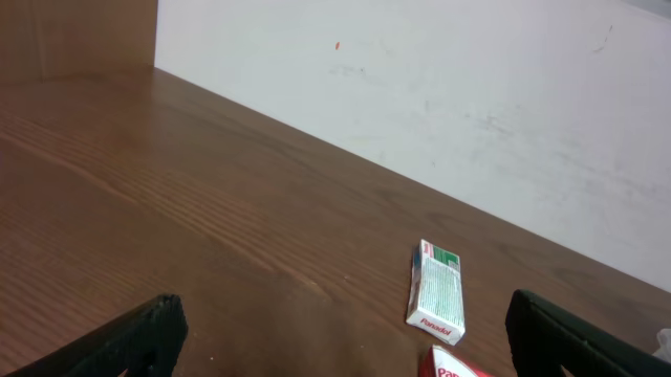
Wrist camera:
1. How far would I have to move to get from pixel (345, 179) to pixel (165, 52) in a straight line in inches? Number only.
17.8
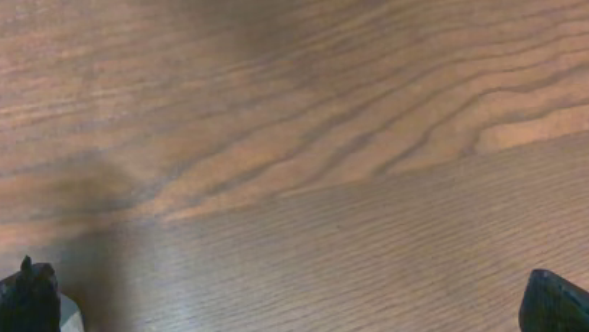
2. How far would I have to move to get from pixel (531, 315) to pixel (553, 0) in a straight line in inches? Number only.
13.5
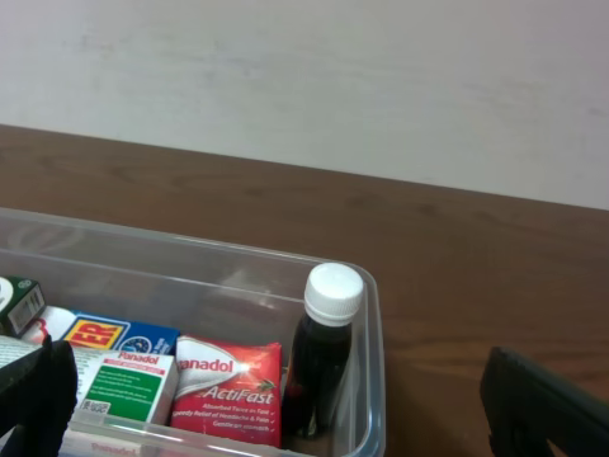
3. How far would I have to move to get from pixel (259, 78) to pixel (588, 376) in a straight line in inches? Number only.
19.2
